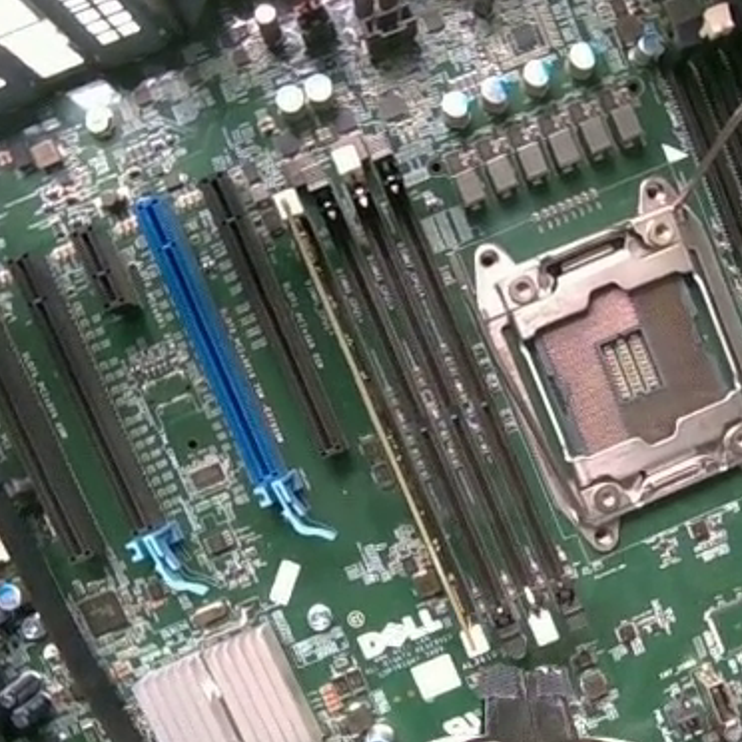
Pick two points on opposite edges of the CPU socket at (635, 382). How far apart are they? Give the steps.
True size ≈ 8.3 cm
Endpoints: (578, 241), (678, 489)
Size in the image = √((678 - 578)² + (489 - 241)²) = 267 px
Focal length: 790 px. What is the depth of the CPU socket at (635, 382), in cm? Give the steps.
Depth = focal length · true size / size in the image = 790 · 8.3 / 267 = 24.6 cm
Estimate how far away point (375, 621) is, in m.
0.250
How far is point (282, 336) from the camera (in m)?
0.235
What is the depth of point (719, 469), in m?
0.247
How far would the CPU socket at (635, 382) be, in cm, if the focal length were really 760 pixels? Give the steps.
Depth = focal length · true size / size in the image = 760 · 8.3 / 267 = 23.6 cm
